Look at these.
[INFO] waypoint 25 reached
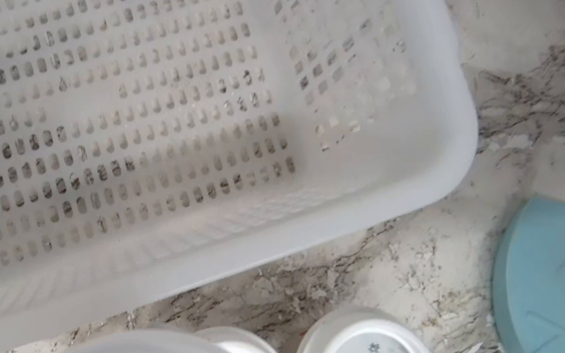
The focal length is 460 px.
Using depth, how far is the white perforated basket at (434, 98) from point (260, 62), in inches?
5.4
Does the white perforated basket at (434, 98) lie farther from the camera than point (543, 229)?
No.
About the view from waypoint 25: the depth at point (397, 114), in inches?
10.1
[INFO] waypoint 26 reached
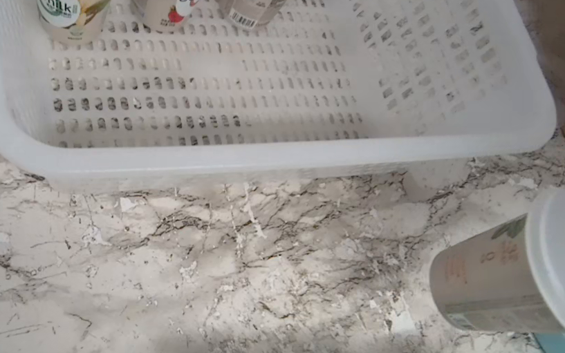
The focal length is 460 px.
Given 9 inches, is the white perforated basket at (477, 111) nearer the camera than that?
No.
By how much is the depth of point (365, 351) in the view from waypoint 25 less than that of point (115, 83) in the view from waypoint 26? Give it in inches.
3.2
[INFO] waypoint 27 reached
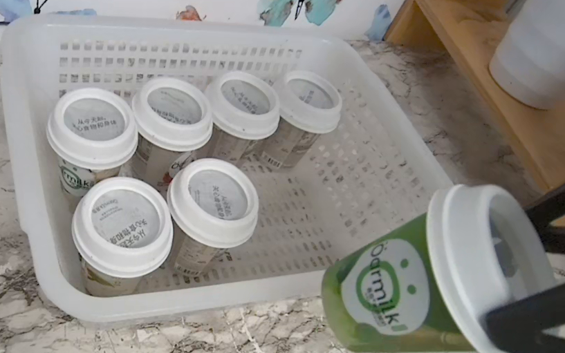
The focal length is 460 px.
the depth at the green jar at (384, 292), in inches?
8.4
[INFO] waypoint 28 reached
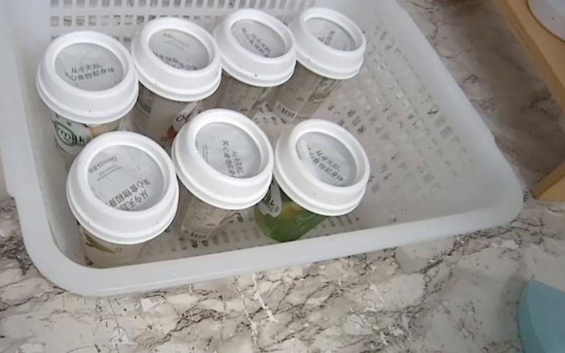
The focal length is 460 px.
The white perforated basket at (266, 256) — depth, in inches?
10.3
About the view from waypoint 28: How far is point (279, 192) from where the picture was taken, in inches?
13.8
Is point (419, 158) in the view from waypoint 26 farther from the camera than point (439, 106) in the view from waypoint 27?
No.
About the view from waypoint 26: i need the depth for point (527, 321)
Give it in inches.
9.8
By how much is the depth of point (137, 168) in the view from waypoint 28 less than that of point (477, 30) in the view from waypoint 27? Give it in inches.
20.4
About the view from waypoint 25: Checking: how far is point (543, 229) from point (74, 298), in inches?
12.9
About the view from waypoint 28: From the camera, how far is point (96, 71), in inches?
12.7
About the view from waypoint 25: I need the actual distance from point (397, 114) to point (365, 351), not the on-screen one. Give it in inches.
4.4
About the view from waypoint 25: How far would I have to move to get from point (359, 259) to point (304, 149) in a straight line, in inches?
3.2
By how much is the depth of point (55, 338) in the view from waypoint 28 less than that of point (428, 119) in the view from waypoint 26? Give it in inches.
4.2
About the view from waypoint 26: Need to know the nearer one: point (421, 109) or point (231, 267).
point (231, 267)
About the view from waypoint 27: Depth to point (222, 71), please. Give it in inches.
19.1
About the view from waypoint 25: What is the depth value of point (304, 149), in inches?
13.2
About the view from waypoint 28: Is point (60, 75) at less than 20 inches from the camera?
Yes.
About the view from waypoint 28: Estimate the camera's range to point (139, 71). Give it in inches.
13.1
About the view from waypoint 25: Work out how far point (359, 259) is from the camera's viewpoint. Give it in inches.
13.5
